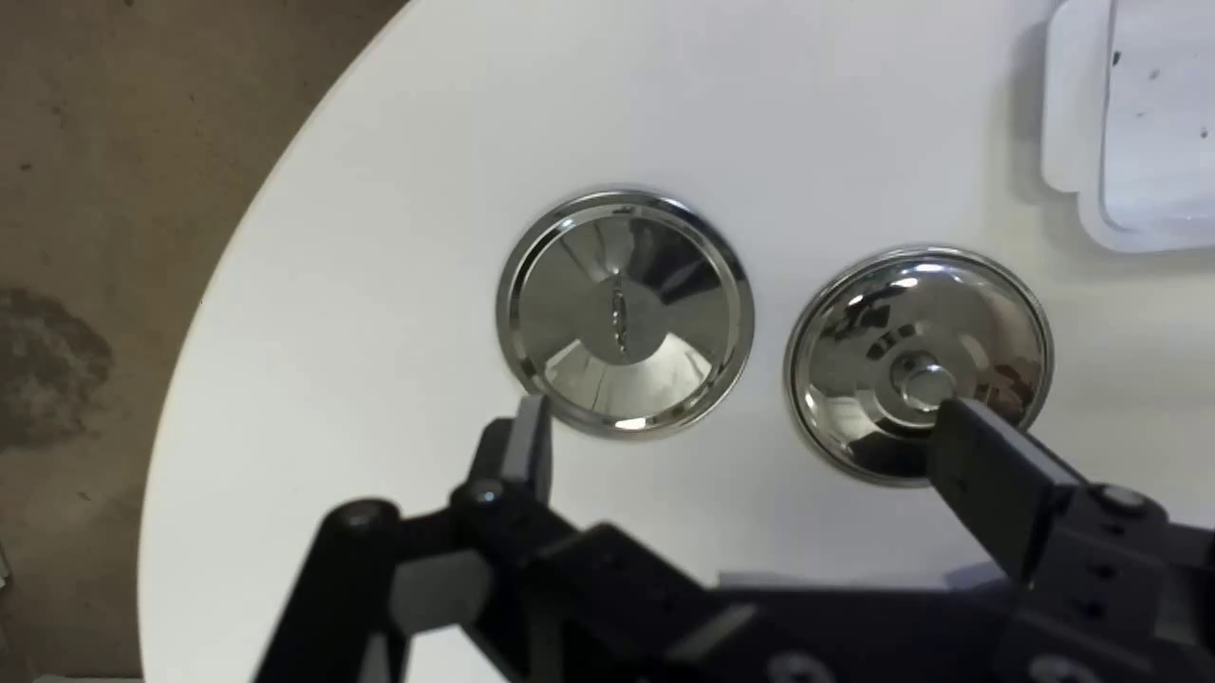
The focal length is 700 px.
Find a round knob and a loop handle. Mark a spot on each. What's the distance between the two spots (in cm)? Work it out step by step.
Round knob: at (928, 385), depth: about 26.8 cm
Loop handle: at (619, 317), depth: about 27.8 cm
Offset across the image: about 12.2 cm
Depth offset = 27.8 - 26.8 = 1.0 cm
Total distance = sqrt(offset across the image^2 + depth offset^2) = sqrt(12.2^2 + 1.0^2) = 12.2 cm
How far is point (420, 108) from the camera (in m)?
0.27
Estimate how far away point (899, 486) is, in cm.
28.3
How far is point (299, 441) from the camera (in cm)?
31.6
